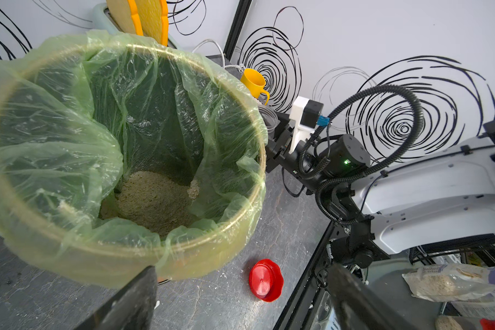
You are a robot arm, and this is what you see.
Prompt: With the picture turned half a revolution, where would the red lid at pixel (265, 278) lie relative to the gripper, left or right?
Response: Left

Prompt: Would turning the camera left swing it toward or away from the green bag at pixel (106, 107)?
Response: Toward

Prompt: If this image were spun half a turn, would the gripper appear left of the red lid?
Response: No

